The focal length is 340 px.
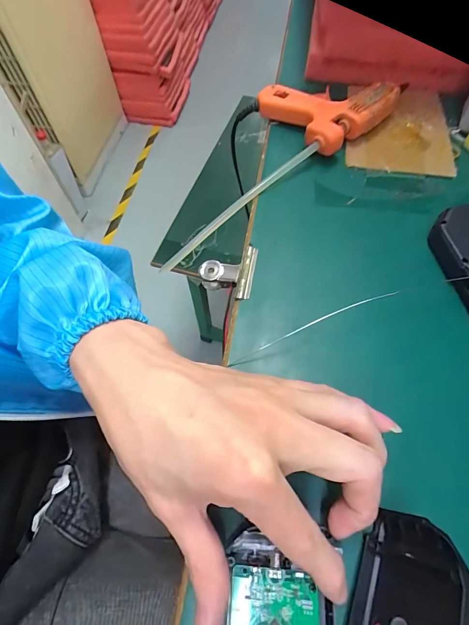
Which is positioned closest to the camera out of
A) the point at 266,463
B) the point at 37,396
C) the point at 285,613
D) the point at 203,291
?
the point at 266,463

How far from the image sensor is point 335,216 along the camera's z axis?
0.308 meters

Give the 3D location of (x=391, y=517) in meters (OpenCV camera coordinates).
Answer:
(0.084, 0.109, 0.182)

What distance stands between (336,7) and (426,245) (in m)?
0.286

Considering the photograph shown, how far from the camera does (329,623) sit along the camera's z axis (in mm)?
166

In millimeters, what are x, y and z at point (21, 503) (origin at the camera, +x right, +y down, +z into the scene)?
(-196, 176, 314)

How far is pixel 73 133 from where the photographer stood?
1196mm

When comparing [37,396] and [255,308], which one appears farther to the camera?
[255,308]

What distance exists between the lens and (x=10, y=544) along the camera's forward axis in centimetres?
30.6

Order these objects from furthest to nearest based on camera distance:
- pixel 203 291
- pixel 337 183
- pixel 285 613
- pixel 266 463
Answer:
1. pixel 203 291
2. pixel 337 183
3. pixel 285 613
4. pixel 266 463

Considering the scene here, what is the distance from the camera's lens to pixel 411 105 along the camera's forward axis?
1.238 feet

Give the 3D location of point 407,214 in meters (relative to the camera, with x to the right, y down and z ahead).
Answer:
(0.154, -0.088, 0.304)

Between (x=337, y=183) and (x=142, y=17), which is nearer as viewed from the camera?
(x=337, y=183)

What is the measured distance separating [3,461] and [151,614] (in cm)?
17.7

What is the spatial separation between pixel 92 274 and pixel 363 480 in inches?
7.47

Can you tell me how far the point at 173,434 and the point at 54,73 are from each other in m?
1.244

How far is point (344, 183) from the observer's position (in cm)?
32.2

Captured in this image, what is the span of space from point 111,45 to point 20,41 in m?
0.660

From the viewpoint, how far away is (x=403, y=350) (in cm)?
26.3

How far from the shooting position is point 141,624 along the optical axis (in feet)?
0.917

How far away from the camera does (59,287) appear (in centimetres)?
19.8

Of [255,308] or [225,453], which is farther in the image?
[255,308]

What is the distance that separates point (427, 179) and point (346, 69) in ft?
0.698
